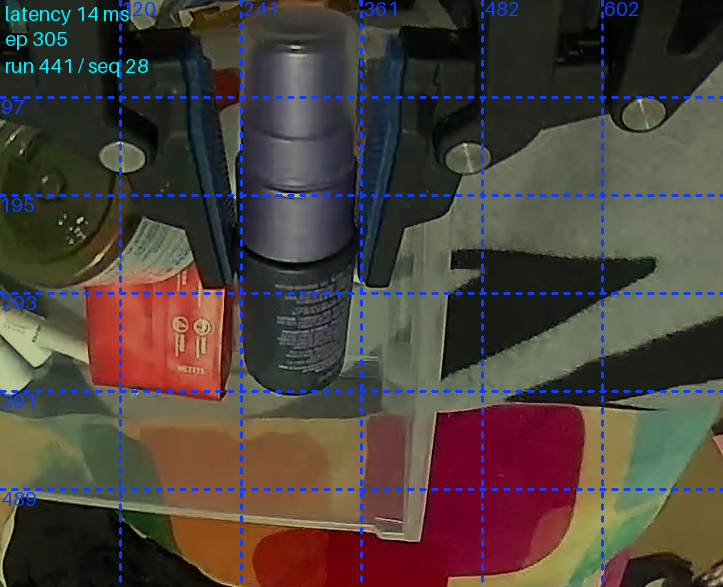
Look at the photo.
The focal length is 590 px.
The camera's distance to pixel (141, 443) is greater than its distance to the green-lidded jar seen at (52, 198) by 11.6 cm.
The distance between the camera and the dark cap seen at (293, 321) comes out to 11.9 cm.
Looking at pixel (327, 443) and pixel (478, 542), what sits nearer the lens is pixel (327, 443).
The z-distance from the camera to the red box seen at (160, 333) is 20.8 cm.
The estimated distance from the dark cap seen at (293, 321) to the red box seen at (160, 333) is 10.7 cm.
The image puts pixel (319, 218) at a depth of 10.8 cm.
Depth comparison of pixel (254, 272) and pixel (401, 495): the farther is pixel (401, 495).
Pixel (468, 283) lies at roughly 21.6 cm from the camera.
